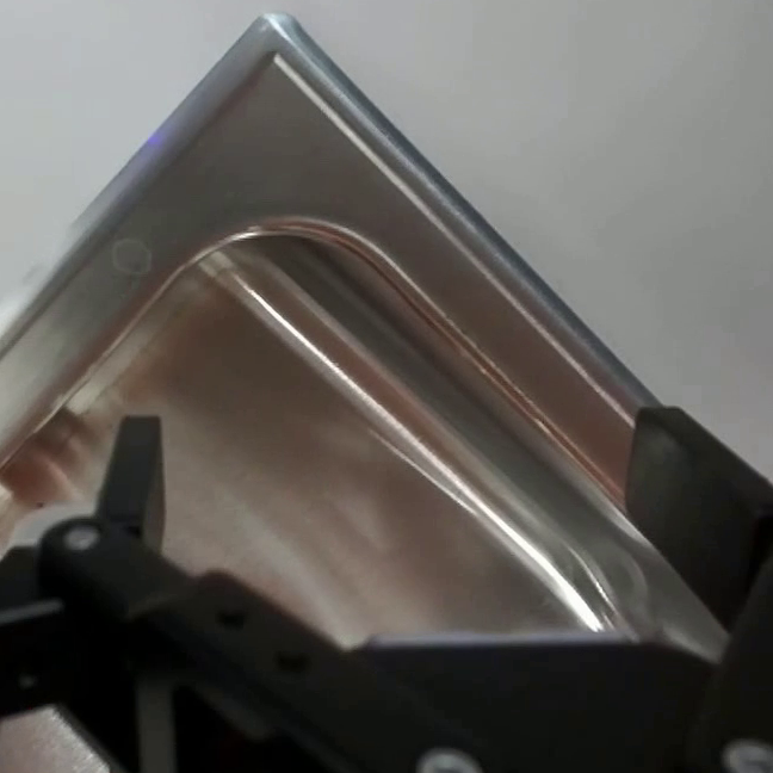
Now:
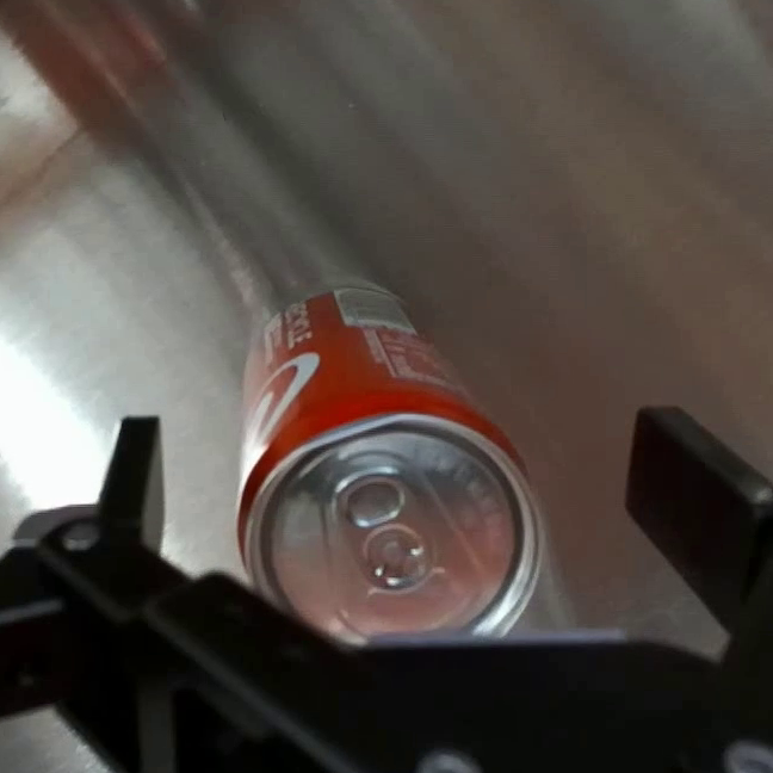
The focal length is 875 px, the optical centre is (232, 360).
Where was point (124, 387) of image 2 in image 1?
hidden
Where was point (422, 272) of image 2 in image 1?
hidden
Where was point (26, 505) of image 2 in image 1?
out of view
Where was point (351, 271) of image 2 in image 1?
hidden
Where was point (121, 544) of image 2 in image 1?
on the gripper
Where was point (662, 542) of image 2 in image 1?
on the gripper
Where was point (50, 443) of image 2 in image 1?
out of view
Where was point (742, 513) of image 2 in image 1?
on the gripper
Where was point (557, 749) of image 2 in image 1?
on the gripper
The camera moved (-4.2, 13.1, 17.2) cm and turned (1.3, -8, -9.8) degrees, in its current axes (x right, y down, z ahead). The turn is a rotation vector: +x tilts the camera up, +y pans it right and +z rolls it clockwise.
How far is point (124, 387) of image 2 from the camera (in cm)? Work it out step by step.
Match in image 1: hidden, so can't triangulate
Depth by eye ≈ 24.1 cm
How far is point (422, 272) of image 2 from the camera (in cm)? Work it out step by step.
Match in image 1: hidden, so can't triangulate
Depth by eye ≈ 23.2 cm
